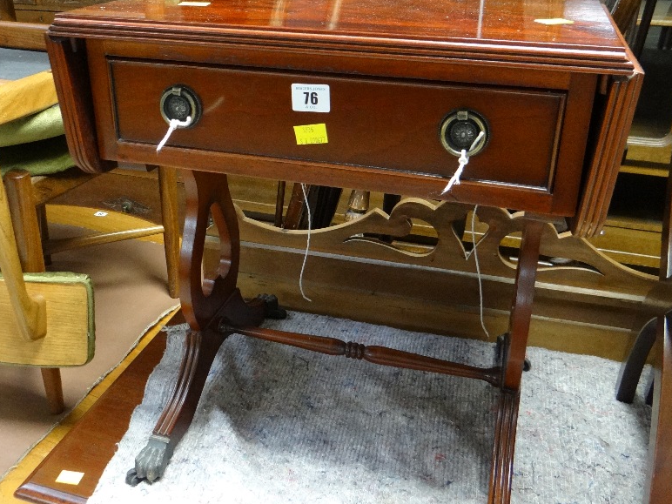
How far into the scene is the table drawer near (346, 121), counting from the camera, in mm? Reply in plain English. From where the picture was taken, the table drawer near (346, 121) is about 746 millimeters away.
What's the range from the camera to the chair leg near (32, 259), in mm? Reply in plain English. In this image, the depth of the chair leg near (32, 259) is roughly 1018 millimeters.
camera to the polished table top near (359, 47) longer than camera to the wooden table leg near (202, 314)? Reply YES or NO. NO
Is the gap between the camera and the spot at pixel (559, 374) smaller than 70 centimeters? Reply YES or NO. NO
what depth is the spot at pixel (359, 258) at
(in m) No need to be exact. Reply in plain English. The spot at pixel (359, 258) is at a depth of 1.15 meters.
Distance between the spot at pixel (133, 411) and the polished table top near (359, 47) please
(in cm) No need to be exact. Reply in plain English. In the real scene, the spot at pixel (133, 411) and the polished table top near (359, 47) are separated by 55 centimeters, point to point.
